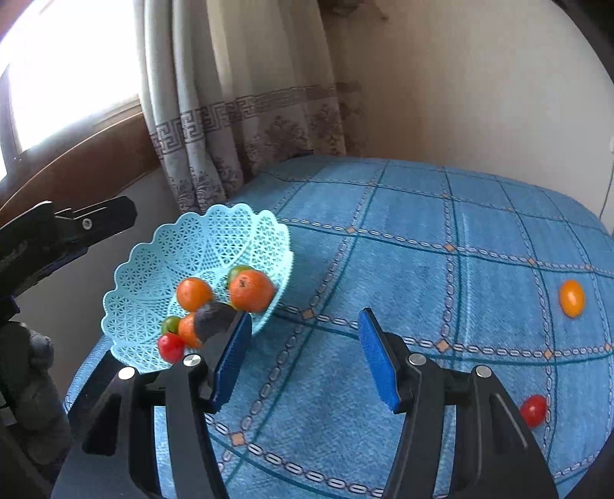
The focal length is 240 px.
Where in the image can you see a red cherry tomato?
(534, 410)

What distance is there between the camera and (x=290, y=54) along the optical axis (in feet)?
1.435

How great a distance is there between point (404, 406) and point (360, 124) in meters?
1.143

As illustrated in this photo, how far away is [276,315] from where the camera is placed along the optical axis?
0.217 metres

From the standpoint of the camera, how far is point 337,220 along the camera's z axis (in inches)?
12.28

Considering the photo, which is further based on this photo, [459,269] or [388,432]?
[459,269]

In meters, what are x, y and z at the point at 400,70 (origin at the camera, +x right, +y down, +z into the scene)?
(0.415, -0.790, 0.732)

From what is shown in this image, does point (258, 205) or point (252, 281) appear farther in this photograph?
point (258, 205)

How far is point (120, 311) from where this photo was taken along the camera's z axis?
0.636 feet

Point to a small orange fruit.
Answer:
(572,298)

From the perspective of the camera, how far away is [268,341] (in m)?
0.197

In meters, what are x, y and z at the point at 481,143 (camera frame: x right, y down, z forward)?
(0.790, -0.494, 0.757)

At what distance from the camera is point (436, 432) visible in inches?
1.61

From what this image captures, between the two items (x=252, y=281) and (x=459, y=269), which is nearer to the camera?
(x=252, y=281)

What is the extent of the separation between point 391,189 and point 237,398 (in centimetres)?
35.2

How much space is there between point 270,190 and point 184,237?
0.177 m

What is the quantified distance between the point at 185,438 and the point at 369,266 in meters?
0.229

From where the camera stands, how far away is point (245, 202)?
37.1 cm

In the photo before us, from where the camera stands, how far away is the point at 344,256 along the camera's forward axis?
0.858 ft
